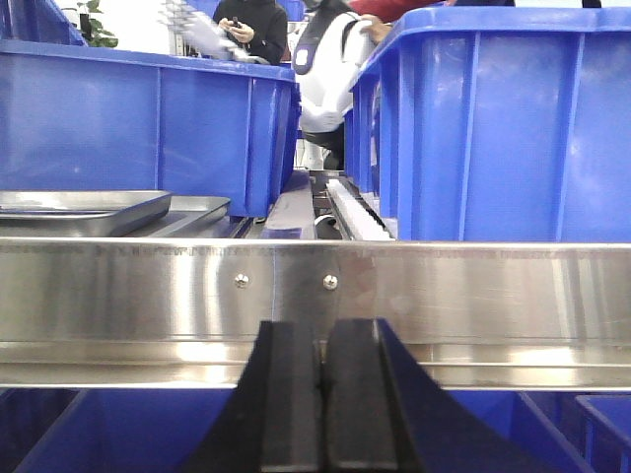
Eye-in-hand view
What's the z-distance of the shelf rail at (473, 290) from the camera? Report lengths in centimetres. Tell me briefly.
30.6 centimetres or so.
How much farther into the scene does the spot at pixel (189, 175) lie than the spot at pixel (457, 283)? Report lengths in centimetres. Tell me briefly.
by 26.3 centimetres
Calculate the distance from the shelf rail at (473, 290) to the spot at pixel (457, 283). Report lengths in centimetres. Tell me briefly.
1.1 centimetres or so.
Tell me which of the spot at pixel (443, 56) and the spot at pixel (28, 134) is more distant from the lens. Answer in a sentence.
The spot at pixel (28, 134) is further.
Which sits in front relative to the camera, the spot at pixel (503, 213) or the spot at pixel (157, 88)? Answer in a sentence.
The spot at pixel (503, 213) is nearer.
What distance is the spot at pixel (269, 144) from the camera at? Report lengths in centimetres. Tell me briefly.
Looks like 56.5 centimetres.
Determine the distance from the spot at pixel (443, 56) to the spot at pixel (269, 144). Report lengths in centimetres. Tell me briefly.
roughly 29.3 centimetres
What is the true 3D distance from the spot at pixel (28, 134) to the spot at pixel (503, 213)? Report lengths in centimetres. Answer in a sentence.
It's about 50.5 centimetres.
